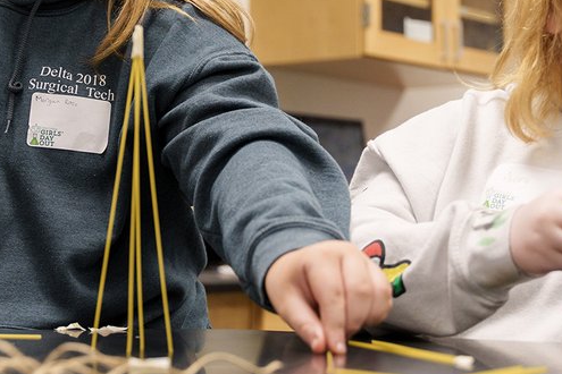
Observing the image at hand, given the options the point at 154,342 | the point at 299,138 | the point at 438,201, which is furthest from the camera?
the point at 438,201

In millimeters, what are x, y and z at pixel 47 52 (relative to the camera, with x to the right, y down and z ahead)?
(-228, -131, 1298)

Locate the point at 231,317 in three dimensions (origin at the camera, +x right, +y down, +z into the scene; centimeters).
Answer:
(-10, 27, 281)

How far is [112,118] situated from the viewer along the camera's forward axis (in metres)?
1.26

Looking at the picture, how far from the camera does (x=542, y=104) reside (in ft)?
4.73

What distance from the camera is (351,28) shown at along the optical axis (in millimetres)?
3504

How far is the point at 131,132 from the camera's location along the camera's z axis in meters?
1.27

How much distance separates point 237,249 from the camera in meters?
0.99

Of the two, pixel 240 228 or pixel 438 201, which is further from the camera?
pixel 438 201

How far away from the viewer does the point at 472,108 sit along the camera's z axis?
1.47m

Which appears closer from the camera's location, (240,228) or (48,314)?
(240,228)

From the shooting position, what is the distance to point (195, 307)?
1327 mm

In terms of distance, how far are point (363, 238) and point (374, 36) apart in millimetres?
2366

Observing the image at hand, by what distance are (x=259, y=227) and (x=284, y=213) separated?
20 millimetres

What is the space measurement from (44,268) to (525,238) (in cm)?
52

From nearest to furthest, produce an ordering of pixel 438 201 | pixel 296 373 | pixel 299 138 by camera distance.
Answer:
pixel 296 373 < pixel 299 138 < pixel 438 201

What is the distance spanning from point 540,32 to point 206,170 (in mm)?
506

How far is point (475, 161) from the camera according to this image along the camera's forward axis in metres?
1.42

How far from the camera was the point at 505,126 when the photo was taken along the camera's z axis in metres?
1.45

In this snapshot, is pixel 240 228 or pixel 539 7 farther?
pixel 539 7

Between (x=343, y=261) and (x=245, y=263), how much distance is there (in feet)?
0.42

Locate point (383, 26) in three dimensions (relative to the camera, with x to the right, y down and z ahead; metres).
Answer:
(0.27, -0.43, 3.57)

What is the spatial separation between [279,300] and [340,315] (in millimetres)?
61
